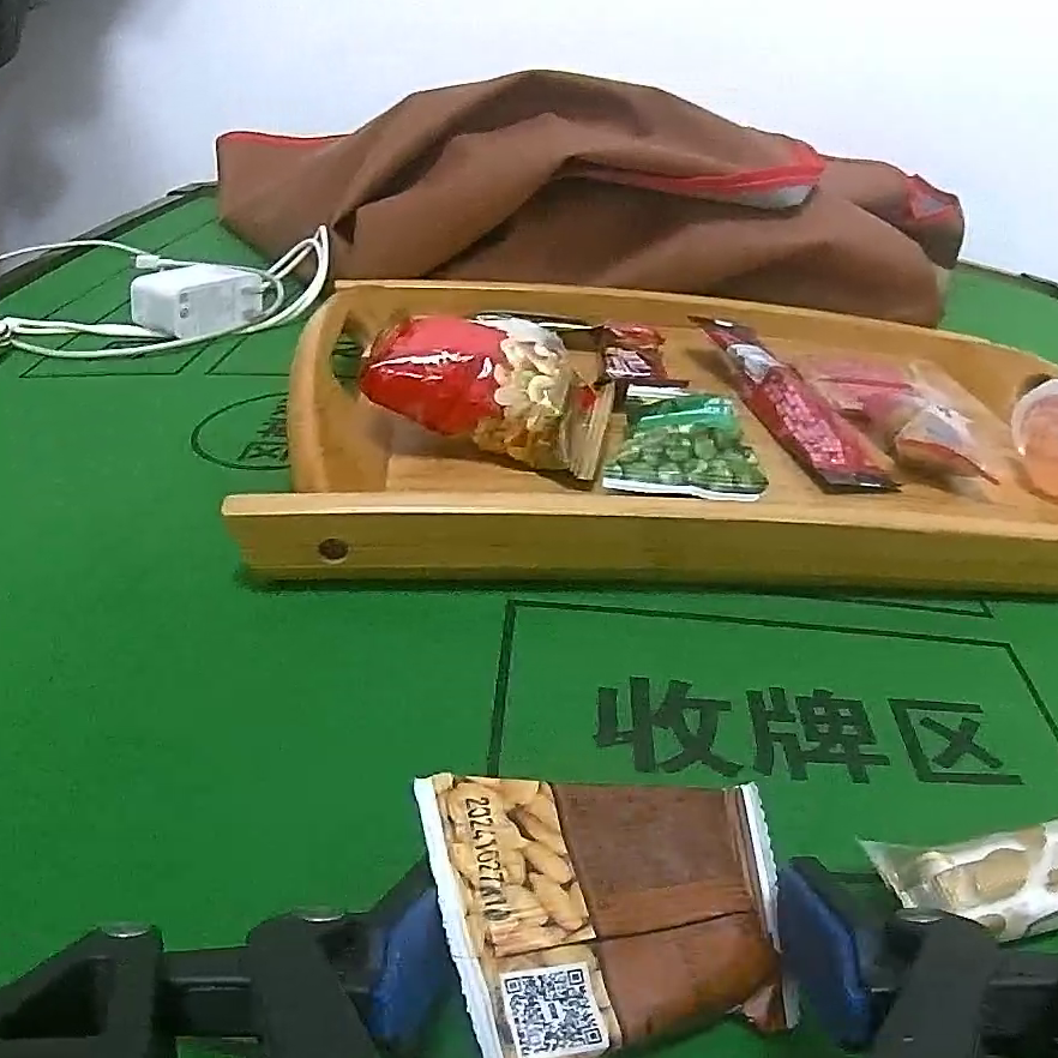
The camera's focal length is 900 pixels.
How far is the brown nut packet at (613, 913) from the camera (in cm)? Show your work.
True size ≈ 4.4 cm
Edges: (585, 785), (641, 1040)
Size in pixels = √((641 - 585)² + (1040 - 785)²) = 261 px
Distance from the camera = focal length × true size / size in pixels = 900 × 4.4 / 261 = 15.2 cm
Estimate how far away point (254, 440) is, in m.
0.321
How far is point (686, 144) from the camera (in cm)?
46.1
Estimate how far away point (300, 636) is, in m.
0.229
